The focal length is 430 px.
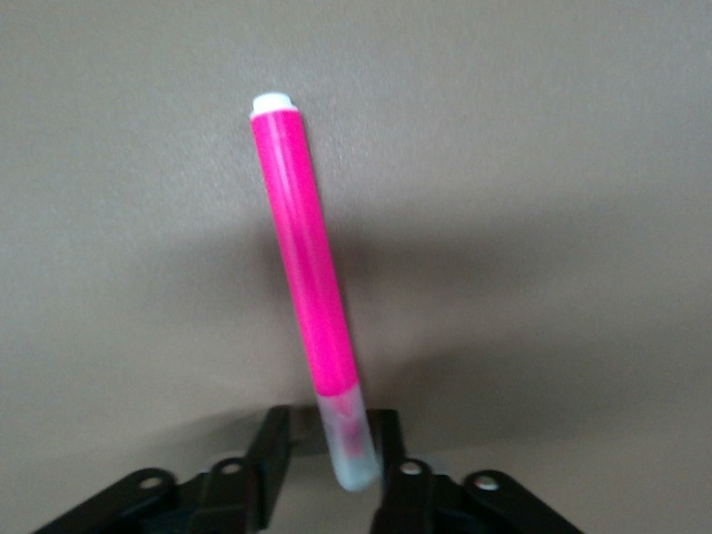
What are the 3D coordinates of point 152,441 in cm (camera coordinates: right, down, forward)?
(-7.1, 5.8, 14.7)

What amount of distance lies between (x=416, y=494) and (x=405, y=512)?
0.041ft

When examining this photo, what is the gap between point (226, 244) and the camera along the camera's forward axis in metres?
0.136

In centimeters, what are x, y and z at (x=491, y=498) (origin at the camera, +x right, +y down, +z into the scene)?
(3.2, 5.4, 10.2)

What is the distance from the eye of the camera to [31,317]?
139mm

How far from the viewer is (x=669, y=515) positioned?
0.517ft

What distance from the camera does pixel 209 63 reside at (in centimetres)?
12.7

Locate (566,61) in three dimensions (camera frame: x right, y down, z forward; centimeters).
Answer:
(6.3, -6.4, 12.9)

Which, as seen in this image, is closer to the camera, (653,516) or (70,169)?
(70,169)

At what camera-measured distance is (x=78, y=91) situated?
127 millimetres

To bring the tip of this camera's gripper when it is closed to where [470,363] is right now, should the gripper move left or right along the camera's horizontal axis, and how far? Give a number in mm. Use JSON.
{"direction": "right", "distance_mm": 48}

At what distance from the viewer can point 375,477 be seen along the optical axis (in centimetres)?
14.6

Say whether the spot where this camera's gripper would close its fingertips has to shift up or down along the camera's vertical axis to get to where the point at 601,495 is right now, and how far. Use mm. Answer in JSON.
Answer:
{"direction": "down", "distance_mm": 19}

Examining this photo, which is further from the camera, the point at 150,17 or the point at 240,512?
the point at 150,17

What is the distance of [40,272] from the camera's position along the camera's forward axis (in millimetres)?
136

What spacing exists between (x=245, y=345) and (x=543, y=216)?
0.346 ft

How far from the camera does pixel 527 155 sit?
13.4 centimetres

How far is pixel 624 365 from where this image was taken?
147mm

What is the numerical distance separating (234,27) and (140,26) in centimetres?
2.7

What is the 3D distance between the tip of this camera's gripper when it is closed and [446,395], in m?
0.048

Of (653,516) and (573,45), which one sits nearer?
(573,45)

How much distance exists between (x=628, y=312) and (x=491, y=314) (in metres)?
0.047

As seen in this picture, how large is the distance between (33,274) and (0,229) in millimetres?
16

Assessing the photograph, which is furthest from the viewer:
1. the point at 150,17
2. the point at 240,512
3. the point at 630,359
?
the point at 630,359

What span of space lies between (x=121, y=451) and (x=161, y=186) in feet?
0.302

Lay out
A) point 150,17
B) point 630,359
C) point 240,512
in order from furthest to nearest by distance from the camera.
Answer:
1. point 630,359
2. point 150,17
3. point 240,512

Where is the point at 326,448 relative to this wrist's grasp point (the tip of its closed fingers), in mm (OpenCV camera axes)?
(-1, -1, -15)
